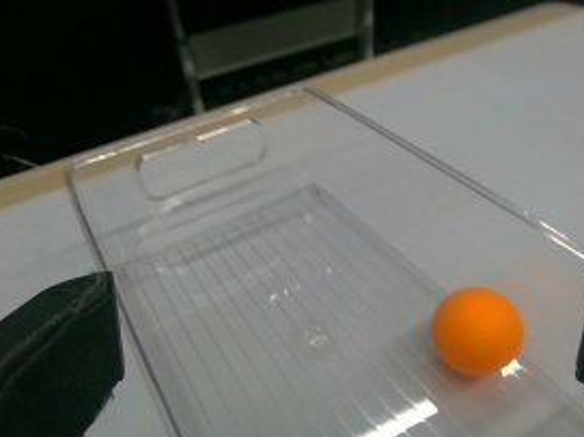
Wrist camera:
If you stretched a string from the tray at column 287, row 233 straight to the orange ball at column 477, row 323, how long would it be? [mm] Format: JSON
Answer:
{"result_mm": 152}
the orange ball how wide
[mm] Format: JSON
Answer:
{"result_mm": 39}
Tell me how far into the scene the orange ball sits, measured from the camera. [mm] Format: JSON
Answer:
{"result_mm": 205}
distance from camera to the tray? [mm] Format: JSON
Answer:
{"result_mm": 320}
